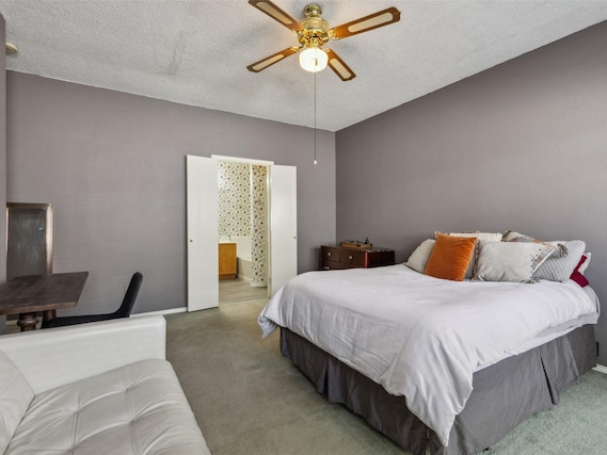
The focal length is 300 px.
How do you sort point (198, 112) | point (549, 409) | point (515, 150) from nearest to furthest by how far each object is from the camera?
point (549, 409)
point (515, 150)
point (198, 112)

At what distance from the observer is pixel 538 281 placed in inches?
86.3

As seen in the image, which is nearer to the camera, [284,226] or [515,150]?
[515,150]

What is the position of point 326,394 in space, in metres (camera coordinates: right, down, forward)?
(0.16, 1.15, 2.08)

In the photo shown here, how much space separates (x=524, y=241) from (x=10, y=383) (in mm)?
3389

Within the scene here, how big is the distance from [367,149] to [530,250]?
2.90 meters

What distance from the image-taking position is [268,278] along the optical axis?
4785 millimetres

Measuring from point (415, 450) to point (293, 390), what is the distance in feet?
3.07

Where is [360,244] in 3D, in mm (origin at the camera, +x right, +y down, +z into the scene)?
(855, 258, 4560)

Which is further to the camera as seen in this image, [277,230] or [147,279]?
[277,230]

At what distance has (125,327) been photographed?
1608mm

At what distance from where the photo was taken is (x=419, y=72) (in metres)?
3.23

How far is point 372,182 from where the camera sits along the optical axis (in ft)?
15.2

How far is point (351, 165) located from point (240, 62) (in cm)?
254

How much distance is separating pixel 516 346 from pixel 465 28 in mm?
2454

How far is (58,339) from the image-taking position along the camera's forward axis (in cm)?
146

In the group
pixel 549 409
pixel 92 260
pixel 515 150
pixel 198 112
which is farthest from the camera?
pixel 198 112

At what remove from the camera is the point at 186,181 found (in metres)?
4.14

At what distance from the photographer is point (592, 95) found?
245 centimetres

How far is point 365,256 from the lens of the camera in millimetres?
4107

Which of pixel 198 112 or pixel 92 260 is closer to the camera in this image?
pixel 92 260

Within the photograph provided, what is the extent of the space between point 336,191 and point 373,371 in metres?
4.09

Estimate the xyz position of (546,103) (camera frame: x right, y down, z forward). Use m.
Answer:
(2.20, -1.12, 2.71)
